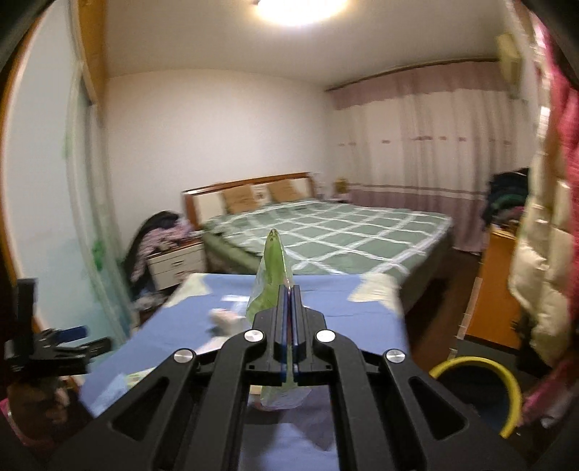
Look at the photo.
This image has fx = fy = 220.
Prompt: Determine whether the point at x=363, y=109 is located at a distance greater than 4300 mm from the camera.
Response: No.

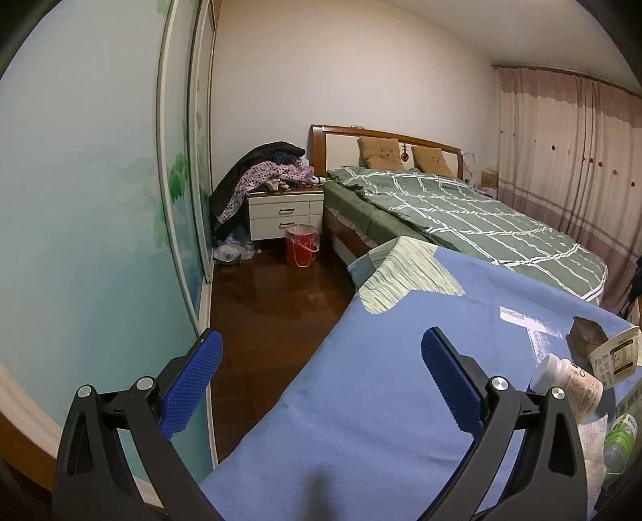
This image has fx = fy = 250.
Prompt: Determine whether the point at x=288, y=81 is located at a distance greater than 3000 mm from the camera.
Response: No.

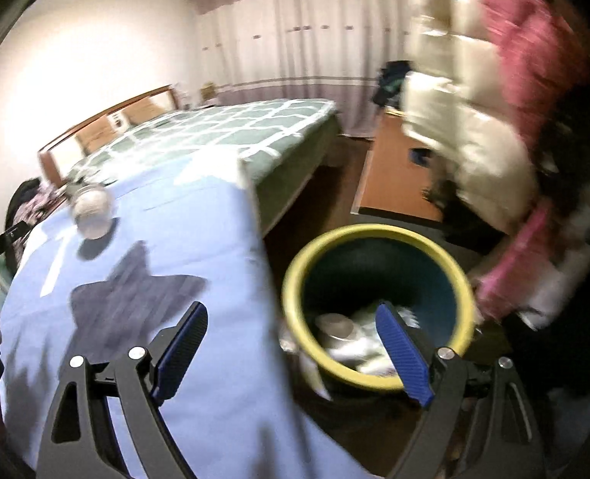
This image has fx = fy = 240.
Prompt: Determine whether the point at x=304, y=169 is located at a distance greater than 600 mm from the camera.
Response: Yes.

